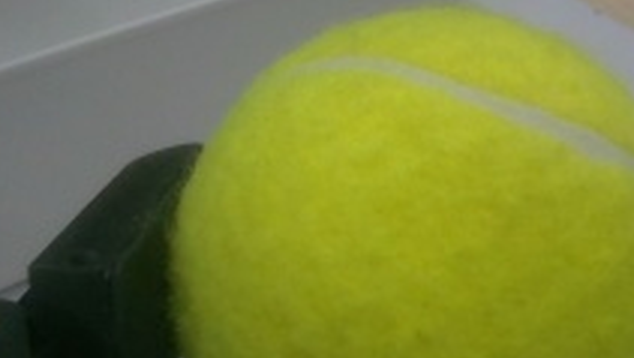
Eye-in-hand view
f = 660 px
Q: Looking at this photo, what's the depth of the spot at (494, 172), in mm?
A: The camera is 62 mm from the spot at (494, 172).
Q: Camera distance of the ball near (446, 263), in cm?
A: Its depth is about 6.1 cm.
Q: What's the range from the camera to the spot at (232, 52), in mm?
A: About 226 mm.
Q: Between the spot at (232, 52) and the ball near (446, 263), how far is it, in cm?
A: 17.8 cm or so.
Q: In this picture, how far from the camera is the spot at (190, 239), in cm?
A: Close to 7.4 cm.
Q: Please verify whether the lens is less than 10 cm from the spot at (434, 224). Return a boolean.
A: true
